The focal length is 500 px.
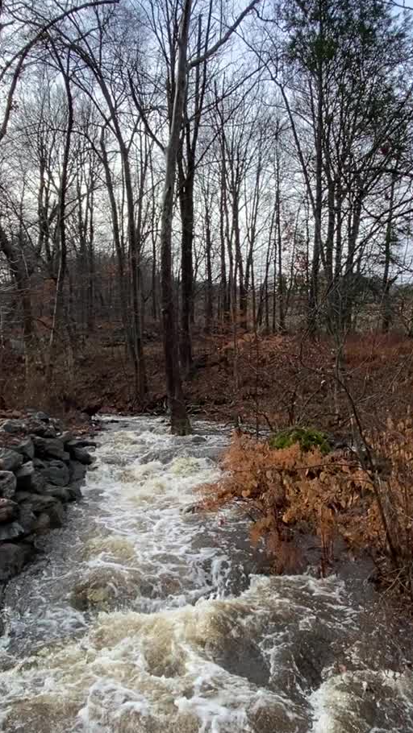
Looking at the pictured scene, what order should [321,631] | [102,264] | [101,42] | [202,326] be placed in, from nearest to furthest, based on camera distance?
[321,631] < [101,42] < [202,326] < [102,264]

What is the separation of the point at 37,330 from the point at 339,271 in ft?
60.5

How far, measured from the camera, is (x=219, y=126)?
21.0 metres

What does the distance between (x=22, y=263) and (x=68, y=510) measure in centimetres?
975

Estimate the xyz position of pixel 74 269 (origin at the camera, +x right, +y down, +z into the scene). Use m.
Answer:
(-7.61, -5.57, 29.31)

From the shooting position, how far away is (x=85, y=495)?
27.3 ft

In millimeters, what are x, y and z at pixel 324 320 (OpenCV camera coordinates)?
(1039, -394, 4409)

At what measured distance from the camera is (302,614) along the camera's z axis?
479 cm

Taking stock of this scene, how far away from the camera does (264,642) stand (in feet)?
14.4

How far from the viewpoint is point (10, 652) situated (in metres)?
4.30

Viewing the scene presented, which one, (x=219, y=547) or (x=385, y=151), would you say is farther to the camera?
(x=219, y=547)

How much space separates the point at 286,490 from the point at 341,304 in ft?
12.3

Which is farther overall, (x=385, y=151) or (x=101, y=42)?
(x=101, y=42)

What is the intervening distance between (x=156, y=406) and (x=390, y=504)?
12146mm

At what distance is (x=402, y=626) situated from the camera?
456 centimetres

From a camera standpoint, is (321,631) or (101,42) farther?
(101,42)

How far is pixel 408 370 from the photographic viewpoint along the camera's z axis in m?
4.97

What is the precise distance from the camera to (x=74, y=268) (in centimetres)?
2938

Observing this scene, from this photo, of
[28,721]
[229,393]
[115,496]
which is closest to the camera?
[28,721]

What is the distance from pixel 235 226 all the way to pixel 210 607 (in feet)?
71.6

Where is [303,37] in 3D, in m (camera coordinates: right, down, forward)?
(3.16, -10.65, 16.79)

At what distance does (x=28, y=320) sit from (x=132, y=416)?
4414 mm

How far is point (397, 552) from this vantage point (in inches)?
196
